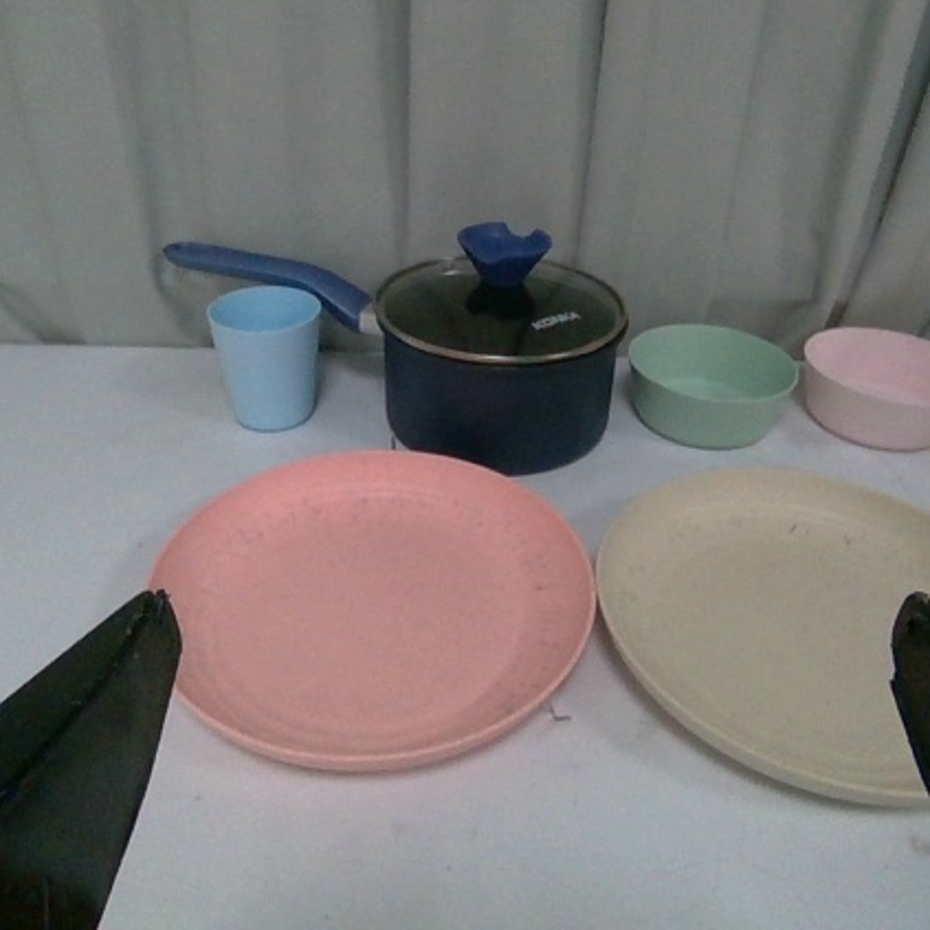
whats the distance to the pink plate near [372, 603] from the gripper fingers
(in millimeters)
Close to 371 mm.
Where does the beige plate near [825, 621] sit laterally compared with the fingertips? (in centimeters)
From here, 19.2 cm to the right.
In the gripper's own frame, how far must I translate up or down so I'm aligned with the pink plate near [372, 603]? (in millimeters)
Move 247 mm down.
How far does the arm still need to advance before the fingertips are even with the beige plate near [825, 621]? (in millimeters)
Around 261 mm to go.
